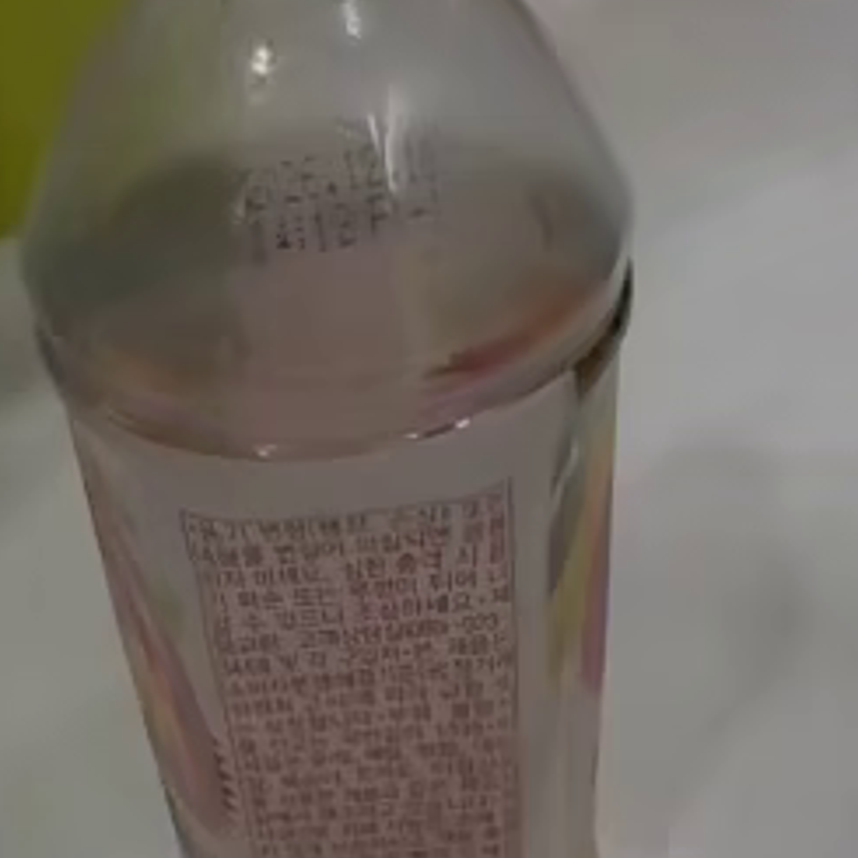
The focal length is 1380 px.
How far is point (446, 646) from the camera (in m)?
0.153
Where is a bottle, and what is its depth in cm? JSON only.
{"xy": [334, 302], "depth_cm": 12.8}
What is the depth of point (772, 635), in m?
0.288
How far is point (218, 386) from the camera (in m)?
0.132
